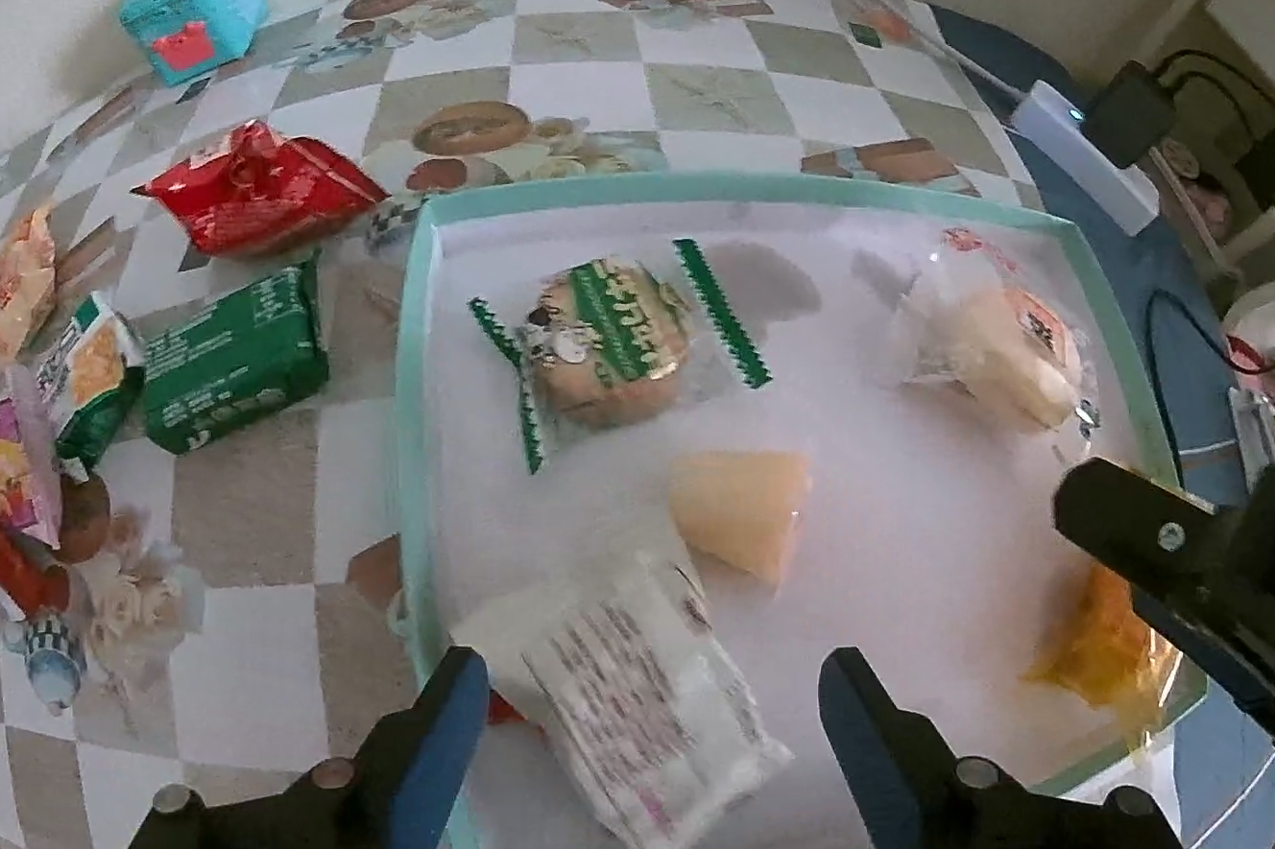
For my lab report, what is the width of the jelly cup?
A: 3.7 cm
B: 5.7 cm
A

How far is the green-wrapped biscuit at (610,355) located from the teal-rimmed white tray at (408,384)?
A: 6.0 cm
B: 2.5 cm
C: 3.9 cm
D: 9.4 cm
A

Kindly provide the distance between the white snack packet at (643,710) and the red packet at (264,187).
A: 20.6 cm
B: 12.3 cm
A

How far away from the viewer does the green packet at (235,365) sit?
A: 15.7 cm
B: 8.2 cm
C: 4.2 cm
A

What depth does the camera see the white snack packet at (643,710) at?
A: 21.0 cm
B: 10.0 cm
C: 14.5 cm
C

